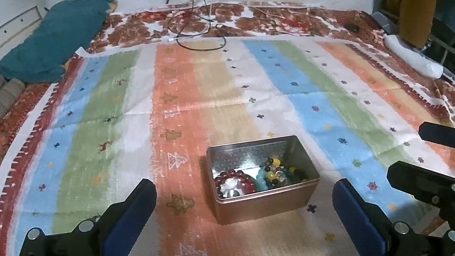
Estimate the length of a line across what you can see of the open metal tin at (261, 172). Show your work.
Real span ≈ 11.3 cm
Endpoints: (257, 140), (268, 216)
Apparent span = sqrt((268 - 257)^2 + (216 - 140)^2) = 77 px
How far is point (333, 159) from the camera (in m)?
0.381
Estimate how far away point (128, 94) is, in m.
0.486
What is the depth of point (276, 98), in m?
0.521
